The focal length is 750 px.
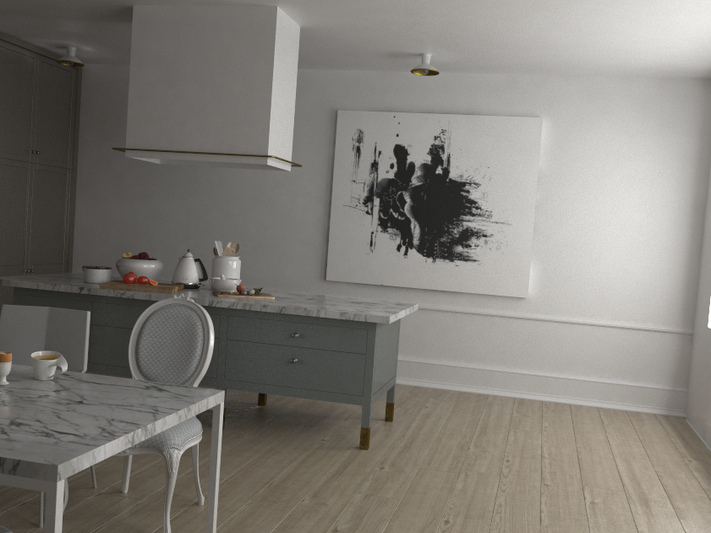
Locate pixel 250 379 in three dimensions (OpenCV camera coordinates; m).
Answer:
(-0.57, 0.61, 4.06)

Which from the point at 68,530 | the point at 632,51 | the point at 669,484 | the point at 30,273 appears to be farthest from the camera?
the point at 30,273

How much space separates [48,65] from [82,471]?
3.85 meters

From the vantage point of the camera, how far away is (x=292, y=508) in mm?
3038

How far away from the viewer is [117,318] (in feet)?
14.0

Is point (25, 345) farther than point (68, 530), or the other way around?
point (25, 345)

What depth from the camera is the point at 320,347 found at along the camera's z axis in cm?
396

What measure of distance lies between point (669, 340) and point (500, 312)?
3.95 feet

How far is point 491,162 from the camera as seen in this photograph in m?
5.51

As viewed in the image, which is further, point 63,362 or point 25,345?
point 25,345

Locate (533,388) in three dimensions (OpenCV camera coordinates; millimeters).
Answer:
(1312, 899, 5493)

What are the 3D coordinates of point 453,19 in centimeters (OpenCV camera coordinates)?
(55, -140, 423)

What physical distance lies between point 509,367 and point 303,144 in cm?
234

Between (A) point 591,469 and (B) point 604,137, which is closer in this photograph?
(A) point 591,469

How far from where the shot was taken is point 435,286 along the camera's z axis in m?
5.63

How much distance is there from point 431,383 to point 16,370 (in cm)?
359

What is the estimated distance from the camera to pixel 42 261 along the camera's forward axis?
240 inches

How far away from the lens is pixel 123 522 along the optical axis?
2.79m

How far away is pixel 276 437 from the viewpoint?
4.05 metres

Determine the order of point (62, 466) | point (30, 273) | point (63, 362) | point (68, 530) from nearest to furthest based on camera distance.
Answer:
1. point (62, 466)
2. point (63, 362)
3. point (68, 530)
4. point (30, 273)

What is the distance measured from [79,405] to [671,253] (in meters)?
4.35

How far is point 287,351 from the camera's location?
158 inches

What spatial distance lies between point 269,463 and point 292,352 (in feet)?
2.09
